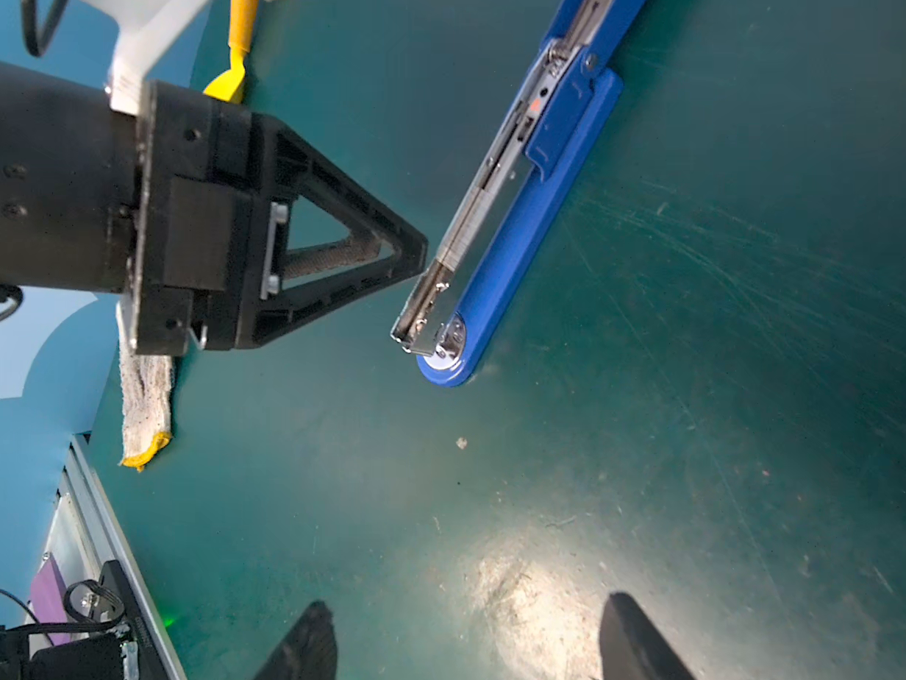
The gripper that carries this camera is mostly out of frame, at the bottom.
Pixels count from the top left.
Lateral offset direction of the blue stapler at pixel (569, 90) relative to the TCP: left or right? Hmm, right.
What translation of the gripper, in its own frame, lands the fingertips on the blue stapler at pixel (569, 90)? It's 0.046m to the right, 0.082m up and 0.150m forward.
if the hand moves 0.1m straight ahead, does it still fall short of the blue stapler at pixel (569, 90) Yes
